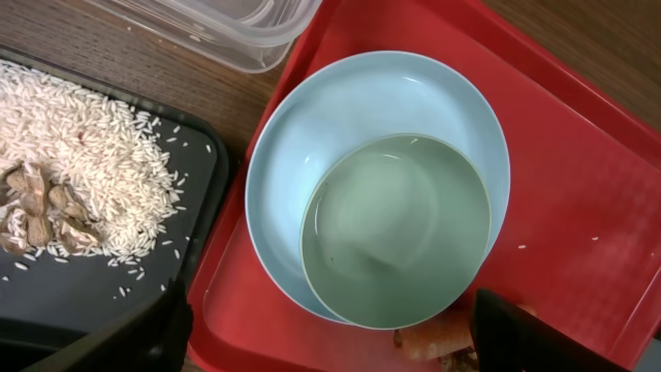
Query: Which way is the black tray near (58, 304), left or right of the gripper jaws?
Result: left
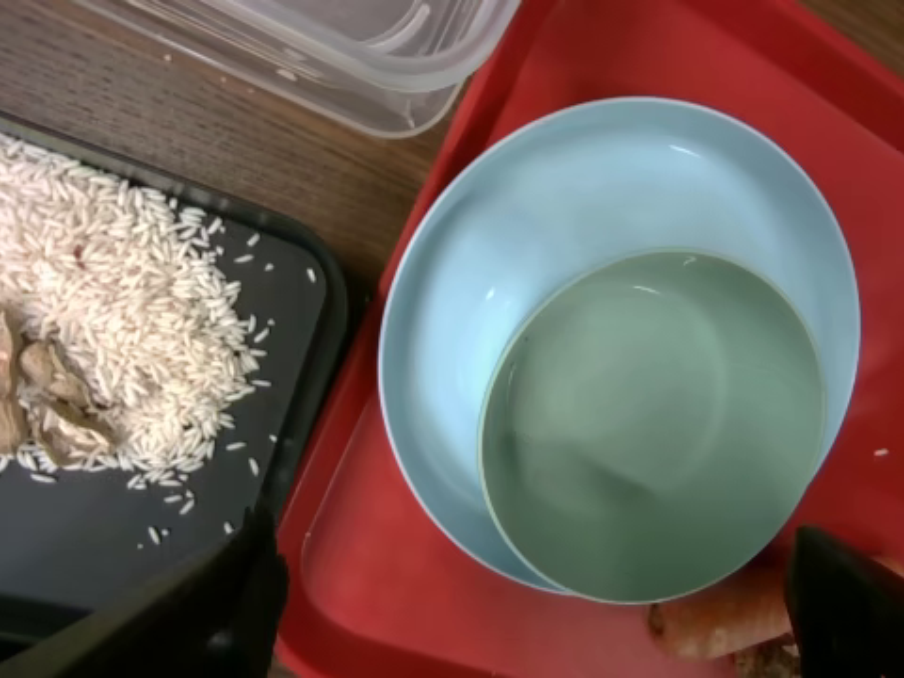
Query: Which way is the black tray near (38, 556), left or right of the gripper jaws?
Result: left
